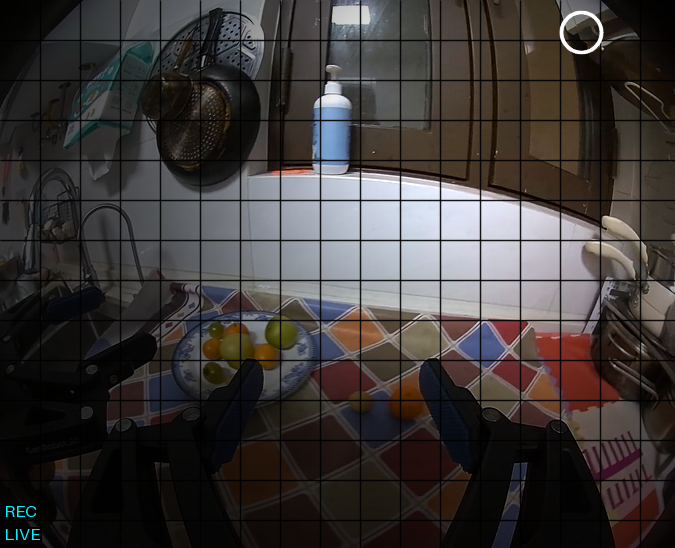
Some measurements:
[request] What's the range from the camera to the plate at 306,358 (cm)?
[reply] 35.2
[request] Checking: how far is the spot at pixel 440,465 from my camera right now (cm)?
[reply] 21.7
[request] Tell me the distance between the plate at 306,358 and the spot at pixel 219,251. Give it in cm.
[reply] 27.1
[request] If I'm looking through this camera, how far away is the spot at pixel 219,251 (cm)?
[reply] 45.6
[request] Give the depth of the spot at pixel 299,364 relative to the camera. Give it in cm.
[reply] 34.2
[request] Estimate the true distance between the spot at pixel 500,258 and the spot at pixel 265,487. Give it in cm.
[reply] 46.1
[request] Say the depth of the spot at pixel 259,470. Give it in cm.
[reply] 20.8
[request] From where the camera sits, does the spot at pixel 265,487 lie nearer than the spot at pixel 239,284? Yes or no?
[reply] Yes.
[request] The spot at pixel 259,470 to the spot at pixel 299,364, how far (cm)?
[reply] 15.8
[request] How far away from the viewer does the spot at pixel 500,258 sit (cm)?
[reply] 37.8
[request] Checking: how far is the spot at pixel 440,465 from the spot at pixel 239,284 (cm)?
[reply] 44.2
